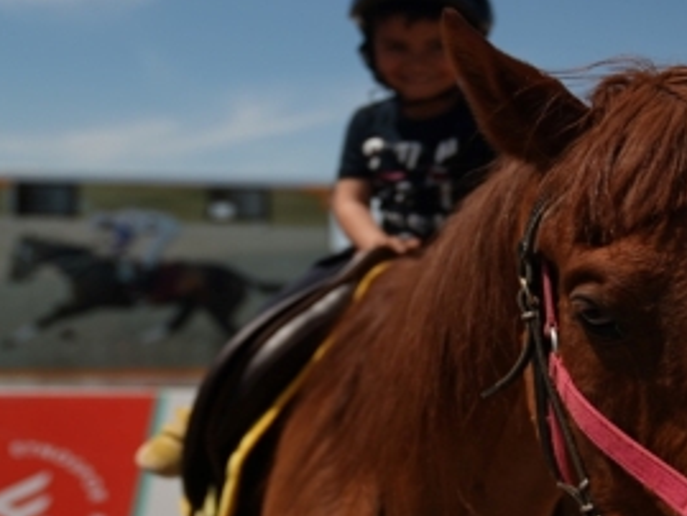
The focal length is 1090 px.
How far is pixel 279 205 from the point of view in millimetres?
15294

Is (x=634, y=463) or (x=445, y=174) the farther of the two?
(x=445, y=174)

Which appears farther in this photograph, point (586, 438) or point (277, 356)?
point (277, 356)

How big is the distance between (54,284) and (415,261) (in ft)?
42.2

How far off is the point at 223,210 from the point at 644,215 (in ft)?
45.7

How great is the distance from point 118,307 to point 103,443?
26.8 feet

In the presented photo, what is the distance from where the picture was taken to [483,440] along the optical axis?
2072 millimetres

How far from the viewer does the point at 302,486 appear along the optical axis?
8.36 feet

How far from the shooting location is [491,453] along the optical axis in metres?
2.07

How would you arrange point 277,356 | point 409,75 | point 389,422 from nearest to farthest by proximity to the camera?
point 389,422
point 277,356
point 409,75

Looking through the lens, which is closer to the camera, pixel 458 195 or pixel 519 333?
pixel 519 333

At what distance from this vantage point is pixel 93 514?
681 centimetres

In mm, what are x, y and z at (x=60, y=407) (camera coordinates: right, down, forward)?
(-1682, 901, 6879)

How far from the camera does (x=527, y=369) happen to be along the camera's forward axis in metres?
1.84

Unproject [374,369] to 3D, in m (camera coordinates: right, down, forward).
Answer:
(0.07, 0.25, 2.49)

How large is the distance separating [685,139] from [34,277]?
14.1 meters

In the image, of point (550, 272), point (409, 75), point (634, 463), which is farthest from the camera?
point (409, 75)

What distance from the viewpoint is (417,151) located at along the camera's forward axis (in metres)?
3.36

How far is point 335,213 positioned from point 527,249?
174 cm

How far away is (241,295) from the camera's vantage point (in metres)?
15.2

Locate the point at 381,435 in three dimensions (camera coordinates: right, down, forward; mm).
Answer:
(84, 381, 2349)

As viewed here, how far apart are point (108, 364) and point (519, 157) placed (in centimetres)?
1352

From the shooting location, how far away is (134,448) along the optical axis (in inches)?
272
